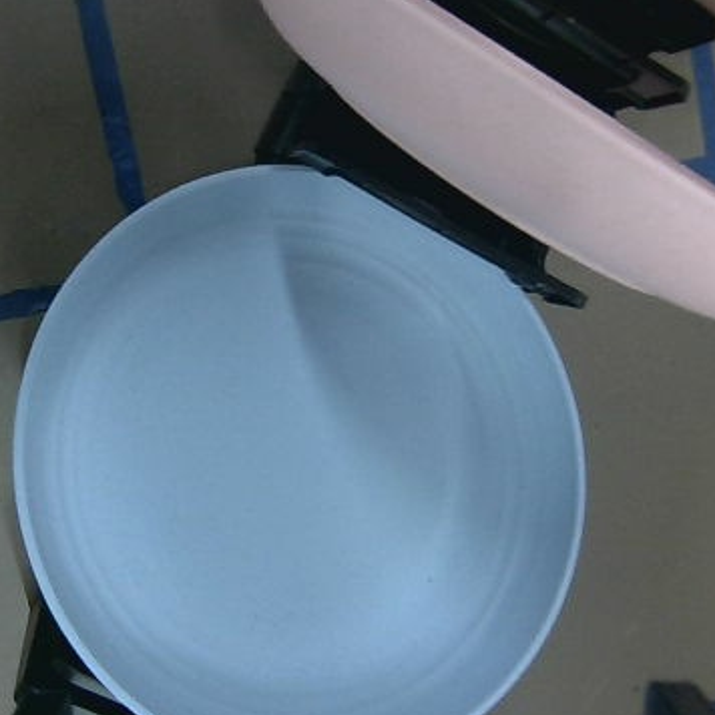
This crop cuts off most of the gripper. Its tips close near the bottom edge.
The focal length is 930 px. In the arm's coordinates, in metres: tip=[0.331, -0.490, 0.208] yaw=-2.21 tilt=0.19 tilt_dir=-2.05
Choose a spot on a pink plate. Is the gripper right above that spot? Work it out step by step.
Pink plate: pixel (535, 133)
Spot straight below the gripper: (223, 496)
Gap right in the image ≈ 0.046 m
Gap up in the image ≈ 0.103 m
Image right, in the arm's axes = (cos(yaw), sin(yaw)) = (cos(-2.21), sin(-2.21)) = (-0.597, -0.803)
Image up, in the arm's axes = (-sin(yaw), cos(yaw)) = (0.803, -0.597)
Move = gap right × image right + gap up × image up = 0.046 × (-0.597, -0.803) + 0.103 × (0.803, -0.597) = (0.055, -0.098) m
New position = tip + move = (0.331, -0.490) + (0.055, -0.098) = (0.386, -0.588) m
Distance to move = √(0.055² + (-0.098)²) = 0.112 m
Lined up (within 0.02 m)? 0.112 ≥ 0.02, so no
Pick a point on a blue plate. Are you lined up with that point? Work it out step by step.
Blue plate: pixel (292, 474)
Spot straight below the gripper: (223, 496)
Gap right in the image ≈ 0.027 m
Gap up in the image ≈ 0.006 m
Image right, in the arm's axes = (cos(yaw), sin(yaw)) = (cos(-2.21), sin(-2.21)) = (-0.597, -0.803)
Image up, in the arm's axes = (-sin(yaw), cos(yaw)) = (0.803, -0.597)
Move = gap right × image right + gap up × image up = 0.027 × (-0.597, -0.803) + 0.006 × (0.803, -0.597) = (-0.011, -0.025) m
New position = tip + move = (0.331, -0.490) + (-0.011, -0.025) = (0.320, -0.515) m
Distance to move = √((-0.011)² + (-0.025)²) = 0.027 m
Lined up (within 0.02 m)? 0.027 ≥ 0.02, so no
